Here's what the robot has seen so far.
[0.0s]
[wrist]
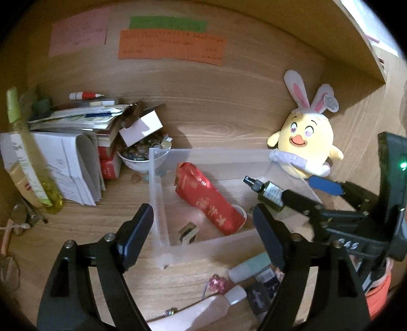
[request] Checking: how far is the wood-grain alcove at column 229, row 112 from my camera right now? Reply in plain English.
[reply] 35.3 cm.
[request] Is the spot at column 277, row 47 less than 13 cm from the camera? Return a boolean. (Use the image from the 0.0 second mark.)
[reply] False
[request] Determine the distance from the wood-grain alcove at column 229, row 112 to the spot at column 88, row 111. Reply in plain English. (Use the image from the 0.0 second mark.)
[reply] Somewhere around 29.4 cm.
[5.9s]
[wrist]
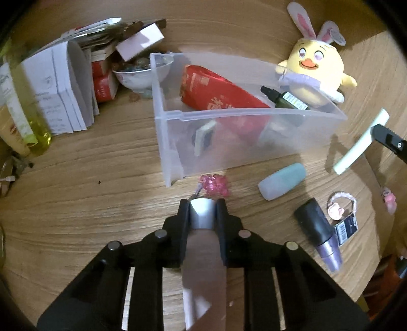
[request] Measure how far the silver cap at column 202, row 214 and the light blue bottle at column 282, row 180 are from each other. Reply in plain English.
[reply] It comes to 9.1 cm.
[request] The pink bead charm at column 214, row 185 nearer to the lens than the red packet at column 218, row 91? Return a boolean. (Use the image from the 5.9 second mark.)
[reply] True
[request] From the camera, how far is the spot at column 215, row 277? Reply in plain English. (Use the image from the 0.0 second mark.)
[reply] 16.8 cm from the camera.
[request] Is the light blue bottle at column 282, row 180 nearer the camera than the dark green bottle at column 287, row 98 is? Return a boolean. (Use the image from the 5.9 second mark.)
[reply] True
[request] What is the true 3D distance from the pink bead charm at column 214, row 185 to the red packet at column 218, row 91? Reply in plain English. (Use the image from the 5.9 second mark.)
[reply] 11.3 cm
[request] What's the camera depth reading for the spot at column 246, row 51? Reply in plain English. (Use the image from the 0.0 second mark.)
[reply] Roughly 26.4 cm.
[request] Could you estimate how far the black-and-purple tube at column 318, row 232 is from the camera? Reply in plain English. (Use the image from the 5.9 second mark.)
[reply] Approximately 10.3 cm.
